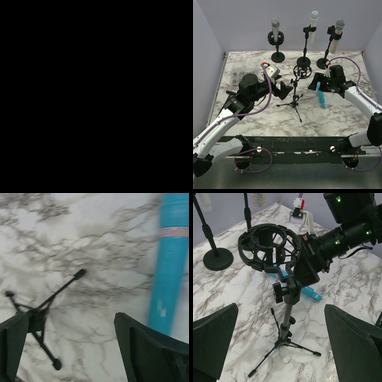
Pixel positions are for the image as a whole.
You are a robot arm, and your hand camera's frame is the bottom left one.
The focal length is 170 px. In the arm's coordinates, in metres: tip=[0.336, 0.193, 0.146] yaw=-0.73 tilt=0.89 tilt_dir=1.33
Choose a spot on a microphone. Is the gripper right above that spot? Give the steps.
Microphone: pixel (173, 254)
Spot straight below the gripper: (116, 298)
Gap right in the image: about 0.076 m
Gap up in the image: about 0.059 m
Image right, in the arm's axes = (cos(yaw), sin(yaw)) = (cos(-0.73), sin(-0.73)) = (0.745, -0.667)
Image up, in the arm's axes = (-sin(yaw), cos(yaw)) = (0.667, 0.745)
Move = gap right * image right + gap up * image up = 0.076 * (0.745, -0.667) + 0.059 * (0.667, 0.745) = (0.096, -0.007) m
Target = tip + move = (0.336, 0.193) + (0.096, -0.007) = (0.432, 0.186) m
Distance to move = sqrt(0.096^2 + (-0.007)^2) = 0.096 m
Lined up (within 0.02 m)? 0.096 >= 0.02, so no
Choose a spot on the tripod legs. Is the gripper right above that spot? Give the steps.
Tripod legs: pixel (41, 314)
Spot straight below the gripper: (116, 298)
Gap right in the image: about -0.122 m
Gap up in the image: about -0.033 m
Image right, in the arm's axes = (cos(yaw), sin(yaw)) = (cos(-0.73), sin(-0.73)) = (0.745, -0.667)
Image up, in the arm's axes = (-sin(yaw), cos(yaw)) = (0.667, 0.745)
Move = gap right * image right + gap up * image up = -0.122 * (0.745, -0.667) + (-0.033) * (0.667, 0.745) = (-0.113, 0.057) m
Target = tip + move = (0.336, 0.193) + (-0.113, 0.057) = (0.223, 0.250) m
Distance to move = sqrt((-0.113)^2 + 0.057^2) = 0.127 m
Lined up (within 0.02 m)? 0.127 >= 0.02, so no
